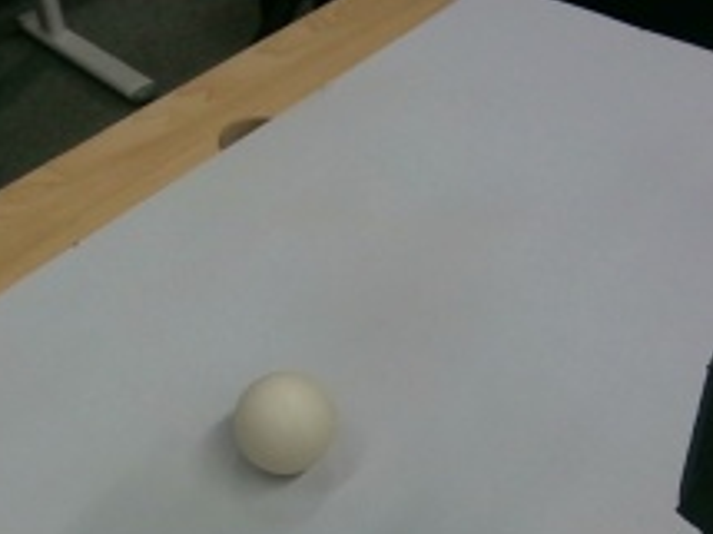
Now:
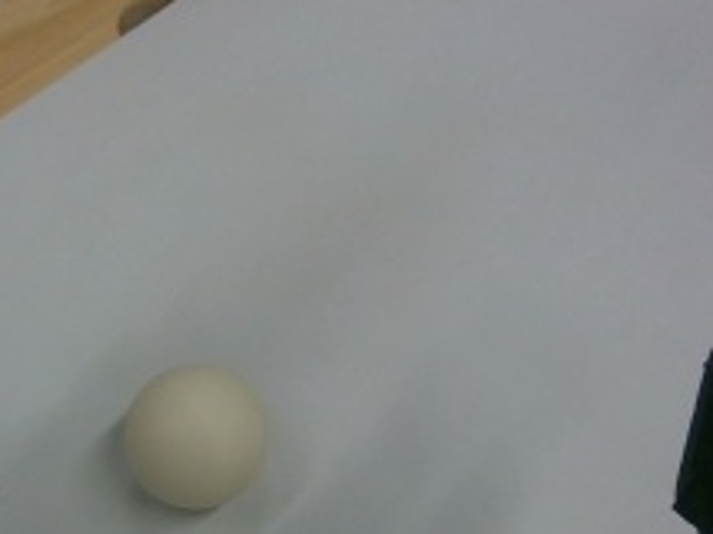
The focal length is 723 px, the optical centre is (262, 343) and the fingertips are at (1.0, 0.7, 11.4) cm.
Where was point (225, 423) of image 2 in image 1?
[305, 412]
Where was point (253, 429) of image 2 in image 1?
[326, 418]
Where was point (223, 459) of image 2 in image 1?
[304, 437]
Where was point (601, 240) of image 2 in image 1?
[611, 302]
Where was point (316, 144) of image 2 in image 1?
[377, 229]
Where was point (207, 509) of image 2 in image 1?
[291, 474]
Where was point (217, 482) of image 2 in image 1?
[300, 453]
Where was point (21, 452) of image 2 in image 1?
[148, 442]
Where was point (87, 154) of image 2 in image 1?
[199, 233]
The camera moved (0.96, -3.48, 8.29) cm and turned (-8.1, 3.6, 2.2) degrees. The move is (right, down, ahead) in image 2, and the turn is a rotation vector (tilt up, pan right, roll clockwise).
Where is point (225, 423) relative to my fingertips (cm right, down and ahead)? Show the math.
In image 1: (305, 412)
Lens distortion: small
With the camera's turn undone = (305, 412) rotated by (8.1, -3.6, -2.2) degrees = (260, 309)
Parallax in y = 309 - 423 = -114 px
Pixels from centre = 309 - 343 = -34 px
Depth = (focal length * move down - pixels from centre * move ahead) / parallax = (723 * (-3.48) - (-34) * 8.29) / (-114) = (-2516.04 - (-281.86)) / (-114) = -2234.18 / (-114) = 19.6 cm
Right of the camera = (x - centre x) * depth / focal length = (225 - 262) * 19.6 / 723 = -1.0 cm
Down from the camera = (y - centre y) * depth / focal length = (423 - 343) * 19.6 / 723 = 2.2 cm
Offset = (right, down, depth) - fingertips = (-1.0, 2.2, 19.6) - (1.0, 0.7, 11.4) = (-2.0, 1.5, 8.2) cm
Between the fingers? no
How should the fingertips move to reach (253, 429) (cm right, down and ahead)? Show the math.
In image 1: (326, 418)
Lens distortion: small
With the camera's turn undone = (326, 418) rotated by (8.1, -3.6, -2.2) degrees = (281, 314)
Parallax in y = 314 - 429 = -115 px
Pixels from centre = 314 - 343 = -29 px
Depth = (focal length * move down - pixels from centre * move ahead) / parallax = (723 * (-3.48) - (-29) * 8.29) / (-115) = (-2516.04 - (-240.41)) / (-115) = -2275.63 / (-115) = 19.8 cm
Right of the camera = (x - centre x) * depth / focal length = (253 - 262) * 19.8 / 723 = -0.2 cm
Down from the camera = (y - centre y) * depth / focal length = (429 - 343) * 19.8 / 723 = 2.4 cm
Offset = (right, down, depth) - fingertips = (-0.2, 2.4, 19.8) - (1.0, 0.7, 11.4) = (-1.2, 1.7, 8.4) cm
Between the fingers? no
